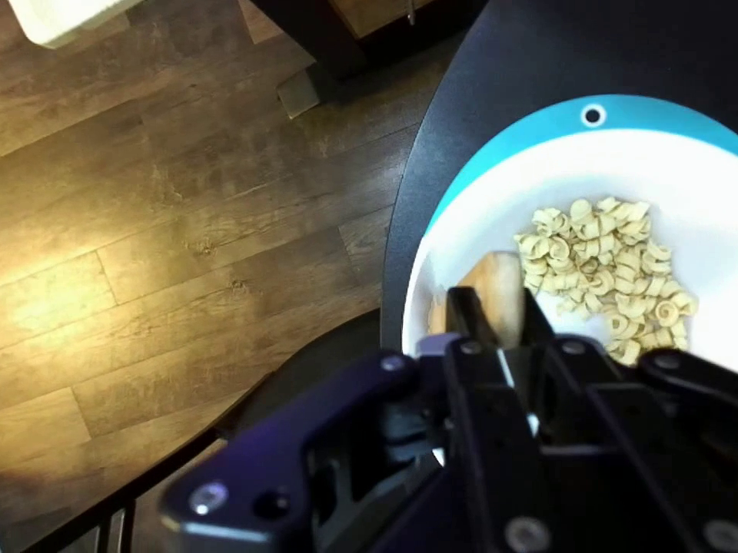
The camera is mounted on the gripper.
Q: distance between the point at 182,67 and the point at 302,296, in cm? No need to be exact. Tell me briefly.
Just about 60 centimeters.

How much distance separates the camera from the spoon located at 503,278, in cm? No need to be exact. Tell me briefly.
It's roughly 16 centimeters from the lens.

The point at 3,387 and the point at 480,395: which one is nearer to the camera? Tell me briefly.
Closer: the point at 480,395

